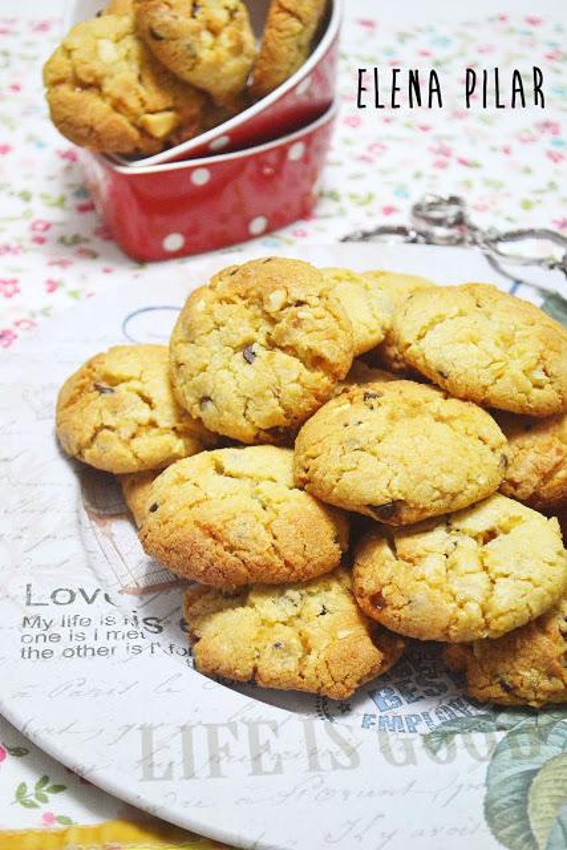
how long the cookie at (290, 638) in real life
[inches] 2.5 inches
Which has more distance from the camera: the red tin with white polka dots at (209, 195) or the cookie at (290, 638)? the red tin with white polka dots
